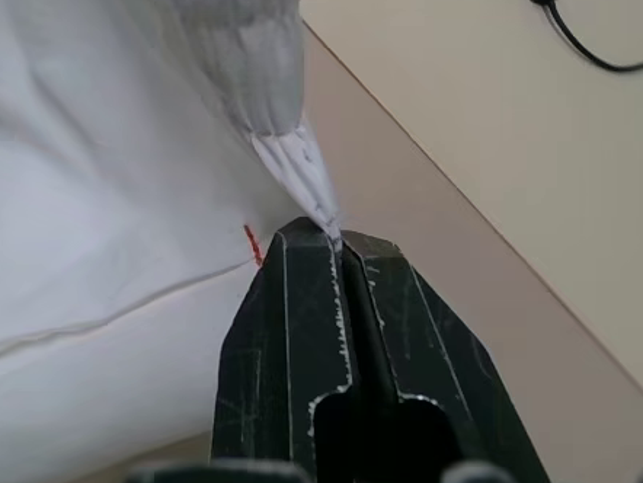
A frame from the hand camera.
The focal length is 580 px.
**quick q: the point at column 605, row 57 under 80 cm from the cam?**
Yes

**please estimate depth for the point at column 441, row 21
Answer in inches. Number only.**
14.7

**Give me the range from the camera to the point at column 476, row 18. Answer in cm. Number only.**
39.4

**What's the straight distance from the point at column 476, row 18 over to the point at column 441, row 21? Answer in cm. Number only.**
3.5

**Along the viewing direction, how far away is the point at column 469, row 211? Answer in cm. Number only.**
31.1

